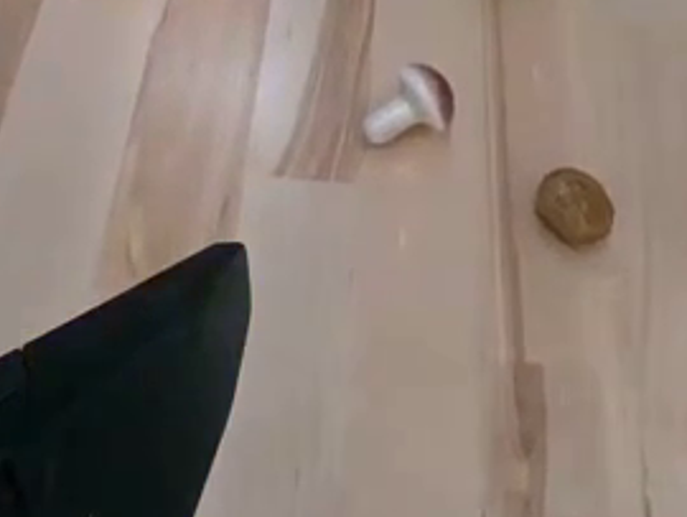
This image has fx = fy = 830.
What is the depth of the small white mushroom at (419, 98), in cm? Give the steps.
True size ~ 3.2 cm
Edges: (372, 110), (451, 91)
Size in pixels = sqrt((451 - 372)**2 + (110 - 91)**2) = 81 px
Distance = focal length * true size / size in pixels = 830 * 3.2 / 81 = 32.8 cm
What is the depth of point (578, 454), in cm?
27.8
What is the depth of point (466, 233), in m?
0.31
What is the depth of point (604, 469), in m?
0.28
